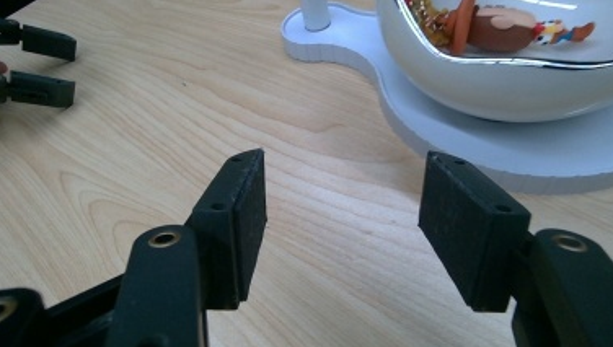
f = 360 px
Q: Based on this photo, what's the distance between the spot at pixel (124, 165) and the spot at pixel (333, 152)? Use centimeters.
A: 14.3 cm.
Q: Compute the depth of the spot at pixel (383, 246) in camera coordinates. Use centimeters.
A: 17.2 cm.
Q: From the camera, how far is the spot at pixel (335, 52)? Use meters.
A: 0.253 m.
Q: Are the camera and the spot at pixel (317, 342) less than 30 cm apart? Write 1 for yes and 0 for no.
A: 1
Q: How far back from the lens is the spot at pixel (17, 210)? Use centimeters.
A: 24.0 cm.
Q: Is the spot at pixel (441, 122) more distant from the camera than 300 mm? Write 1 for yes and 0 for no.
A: 0
